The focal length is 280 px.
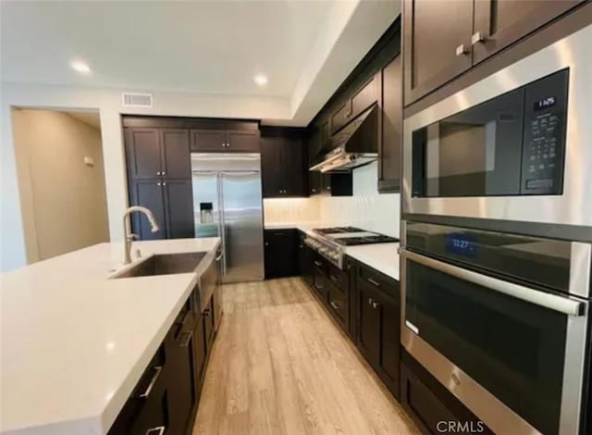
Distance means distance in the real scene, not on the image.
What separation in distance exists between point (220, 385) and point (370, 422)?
1.04 meters

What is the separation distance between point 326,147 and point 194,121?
81.2 inches

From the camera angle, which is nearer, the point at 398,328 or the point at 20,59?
the point at 398,328

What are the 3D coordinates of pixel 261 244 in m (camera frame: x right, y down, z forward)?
(-0.54, 0.43, 4.44)

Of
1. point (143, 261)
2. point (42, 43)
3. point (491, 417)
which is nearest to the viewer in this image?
point (491, 417)

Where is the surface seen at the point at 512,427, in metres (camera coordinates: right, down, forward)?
(0.67, 0.65, 0.88)

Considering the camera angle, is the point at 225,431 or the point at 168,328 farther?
the point at 225,431

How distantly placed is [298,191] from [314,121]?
1.17 metres

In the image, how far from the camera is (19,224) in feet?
12.0

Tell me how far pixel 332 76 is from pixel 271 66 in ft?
2.86

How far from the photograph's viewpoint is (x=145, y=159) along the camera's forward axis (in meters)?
4.07

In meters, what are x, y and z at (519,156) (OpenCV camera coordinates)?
(0.63, -0.17, 0.80)

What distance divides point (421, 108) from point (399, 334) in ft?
3.84

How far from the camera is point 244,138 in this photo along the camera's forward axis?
171 inches

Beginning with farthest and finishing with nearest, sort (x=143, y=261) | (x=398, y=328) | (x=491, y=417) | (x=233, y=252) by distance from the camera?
(x=233, y=252) > (x=143, y=261) > (x=398, y=328) > (x=491, y=417)

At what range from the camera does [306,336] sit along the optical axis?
2.68 meters

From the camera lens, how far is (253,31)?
100 inches

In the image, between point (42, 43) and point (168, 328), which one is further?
point (42, 43)

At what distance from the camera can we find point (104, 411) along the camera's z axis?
53 centimetres

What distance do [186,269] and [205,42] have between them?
2.14 metres

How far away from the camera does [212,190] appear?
13.9 ft

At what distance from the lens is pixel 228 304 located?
3537 mm

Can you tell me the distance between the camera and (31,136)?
4250 mm
